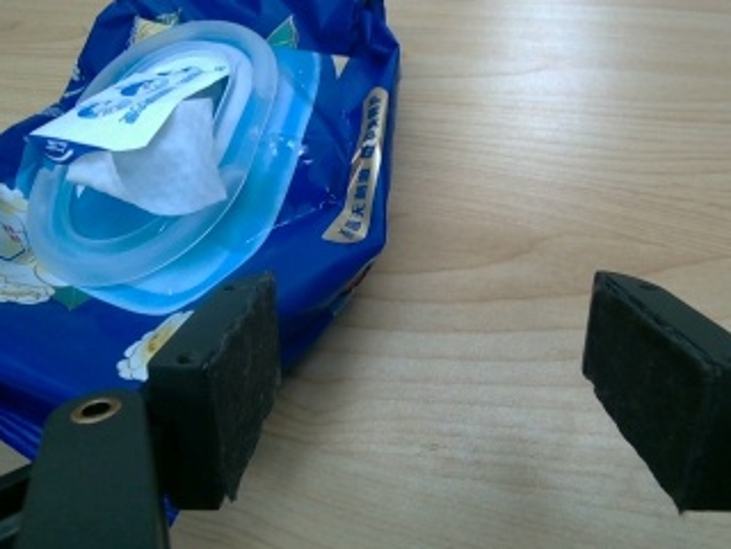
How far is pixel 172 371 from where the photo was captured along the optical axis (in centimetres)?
6.8

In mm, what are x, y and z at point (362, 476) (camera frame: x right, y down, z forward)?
(-1, 54, 133)

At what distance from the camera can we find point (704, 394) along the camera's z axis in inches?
2.51

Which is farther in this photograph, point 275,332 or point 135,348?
point 135,348

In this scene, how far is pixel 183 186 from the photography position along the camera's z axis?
15.4 centimetres

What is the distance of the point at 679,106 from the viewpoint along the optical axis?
200mm

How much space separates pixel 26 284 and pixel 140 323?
0.041 meters

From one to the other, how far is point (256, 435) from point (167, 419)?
0.022 meters

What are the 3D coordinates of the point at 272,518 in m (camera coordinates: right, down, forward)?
(-0.024, 0.063, 0.129)

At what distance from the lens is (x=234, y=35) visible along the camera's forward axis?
185 mm

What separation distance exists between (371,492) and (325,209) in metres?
0.081

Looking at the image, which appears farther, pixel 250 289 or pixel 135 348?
pixel 135 348

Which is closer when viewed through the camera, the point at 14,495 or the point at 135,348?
the point at 14,495

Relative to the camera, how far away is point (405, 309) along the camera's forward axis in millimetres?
160

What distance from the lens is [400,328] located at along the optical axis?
0.514 ft

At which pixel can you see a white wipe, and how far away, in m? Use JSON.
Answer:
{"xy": [167, 172], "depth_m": 0.153}

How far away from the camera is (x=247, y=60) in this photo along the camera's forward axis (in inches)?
6.91

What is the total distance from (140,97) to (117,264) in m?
0.056
